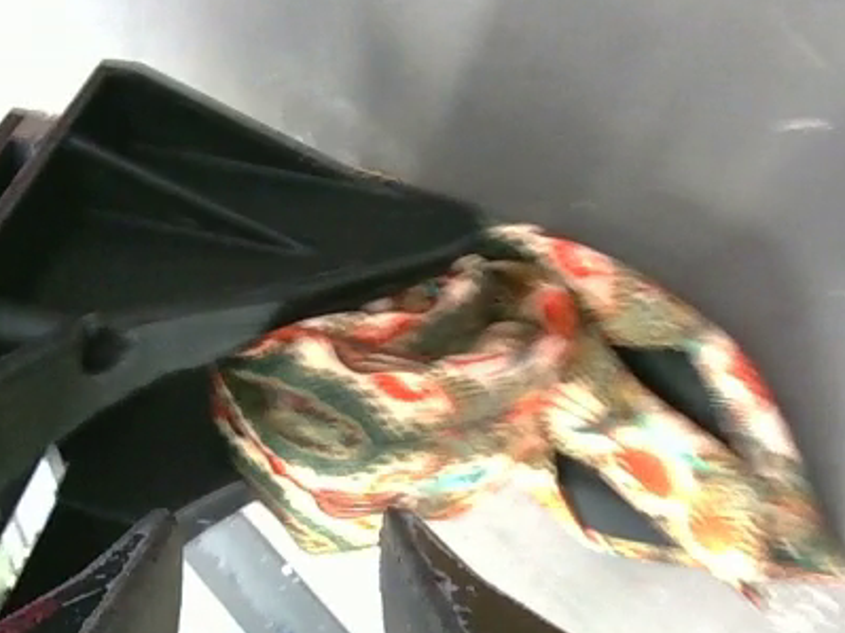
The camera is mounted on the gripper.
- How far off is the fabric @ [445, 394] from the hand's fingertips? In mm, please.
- Something like 37 mm.
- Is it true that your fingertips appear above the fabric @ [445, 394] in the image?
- No.
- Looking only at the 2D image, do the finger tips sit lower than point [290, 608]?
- No.
